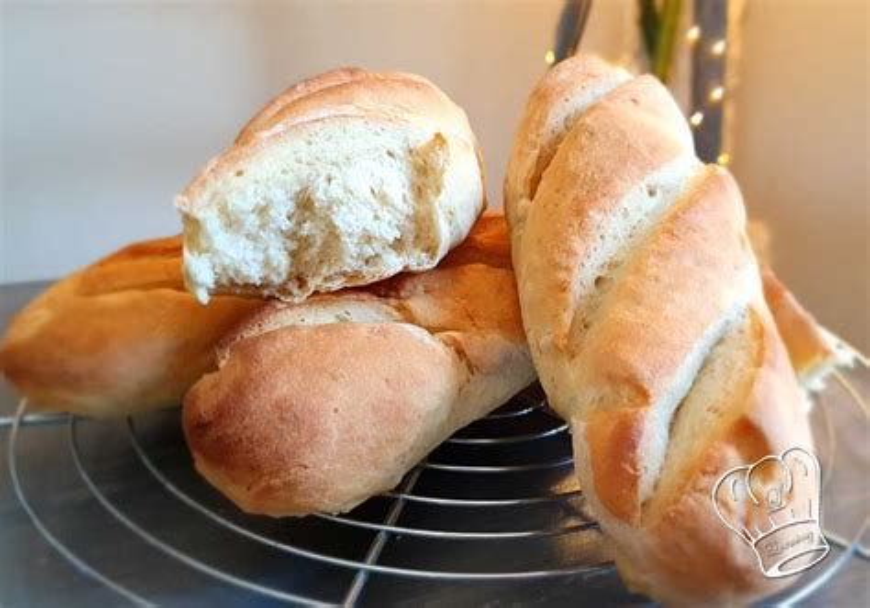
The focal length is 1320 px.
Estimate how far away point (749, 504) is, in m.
0.400
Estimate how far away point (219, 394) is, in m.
0.438
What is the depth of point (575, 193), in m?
0.466
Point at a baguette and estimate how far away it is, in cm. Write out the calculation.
Location: (360, 382)
Opposite edges: (199, 471), (514, 298)
Apparent size = sqrt((514 - 199)**2 + (471 - 298)**2) = 359 px
Real size ~ 12.1 cm
Distance = focal length * real size / apparent size = 1320 * 12.1 / 359 = 44.5 cm
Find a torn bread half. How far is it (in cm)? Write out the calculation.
Location: (334, 190)
Opposite edges: (184, 248), (470, 135)
Apparent size = sqrt((470 - 184)**2 + (248 - 135)**2) = 308 px
Real size ~ 11.3 cm
Distance = focal length * real size / apparent size = 1320 * 11.3 / 308 = 48.4 cm
